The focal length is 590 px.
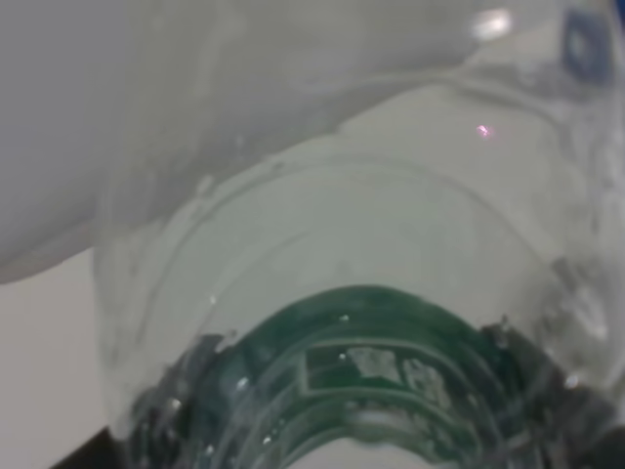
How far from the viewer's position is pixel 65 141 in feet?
0.935

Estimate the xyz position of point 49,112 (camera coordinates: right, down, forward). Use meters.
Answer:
(-0.121, -0.054, 0.277)

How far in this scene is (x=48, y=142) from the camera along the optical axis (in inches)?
11.08

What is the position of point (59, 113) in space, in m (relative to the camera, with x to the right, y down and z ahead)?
(-0.117, -0.054, 0.279)

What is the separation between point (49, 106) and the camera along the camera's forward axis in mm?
276

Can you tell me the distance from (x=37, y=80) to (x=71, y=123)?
0.024 m

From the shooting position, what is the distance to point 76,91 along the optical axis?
0.279 metres

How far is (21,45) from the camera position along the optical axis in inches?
10.20

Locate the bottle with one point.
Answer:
[352, 283]

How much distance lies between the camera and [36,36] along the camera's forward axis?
262mm

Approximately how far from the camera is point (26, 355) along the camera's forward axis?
7.88 inches

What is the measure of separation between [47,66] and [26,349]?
13.3 centimetres

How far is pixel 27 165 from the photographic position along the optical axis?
0.281m
